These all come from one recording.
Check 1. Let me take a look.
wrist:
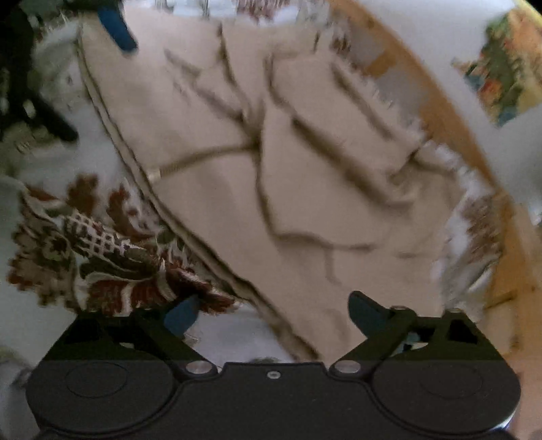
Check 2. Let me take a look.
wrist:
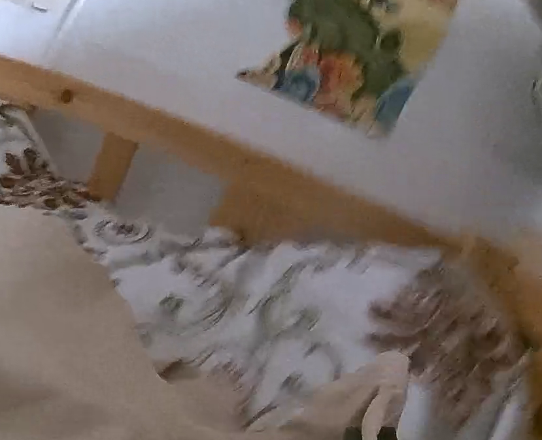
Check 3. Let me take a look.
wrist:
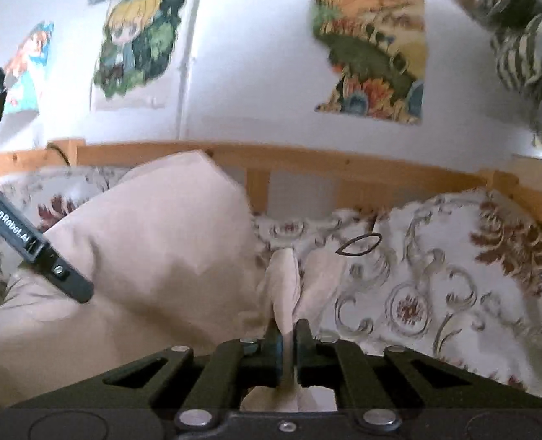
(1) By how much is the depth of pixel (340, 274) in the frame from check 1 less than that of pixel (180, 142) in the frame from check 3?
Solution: 16.6 inches.
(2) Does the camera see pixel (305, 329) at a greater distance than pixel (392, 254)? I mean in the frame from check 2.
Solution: No.
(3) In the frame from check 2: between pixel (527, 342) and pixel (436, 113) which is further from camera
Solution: Pixel (436, 113).
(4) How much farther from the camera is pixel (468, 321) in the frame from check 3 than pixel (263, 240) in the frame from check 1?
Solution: 3.2 inches.
